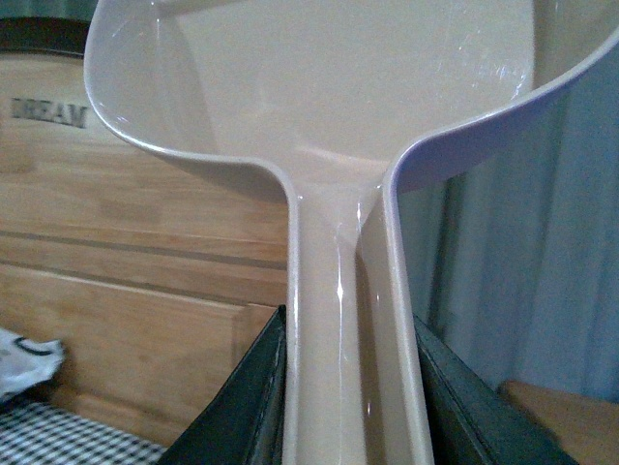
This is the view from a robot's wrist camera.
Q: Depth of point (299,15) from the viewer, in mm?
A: 206 millimeters
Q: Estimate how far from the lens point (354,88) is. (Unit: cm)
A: 19.0 centimeters
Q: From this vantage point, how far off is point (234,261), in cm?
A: 58.6 centimeters
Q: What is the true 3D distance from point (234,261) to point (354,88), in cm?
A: 43.2 centimeters
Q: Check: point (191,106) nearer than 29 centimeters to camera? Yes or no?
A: Yes
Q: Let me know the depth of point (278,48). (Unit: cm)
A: 20.7 centimeters
